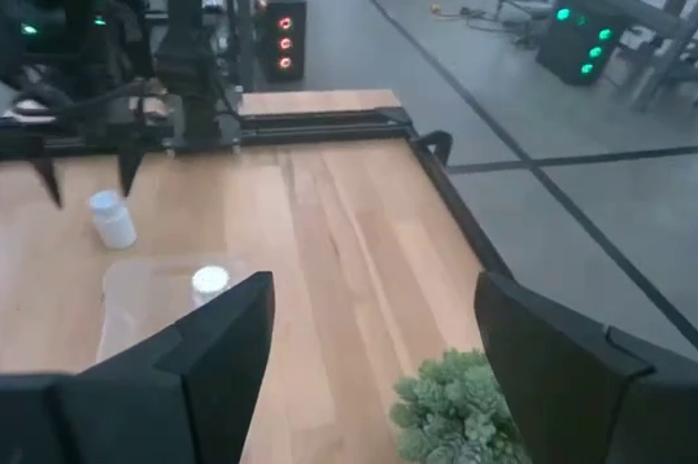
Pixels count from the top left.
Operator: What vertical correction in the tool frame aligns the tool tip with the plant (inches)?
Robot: down 7.3
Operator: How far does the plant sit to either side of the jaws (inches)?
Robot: right 3.1
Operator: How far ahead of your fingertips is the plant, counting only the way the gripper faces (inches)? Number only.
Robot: 6.0
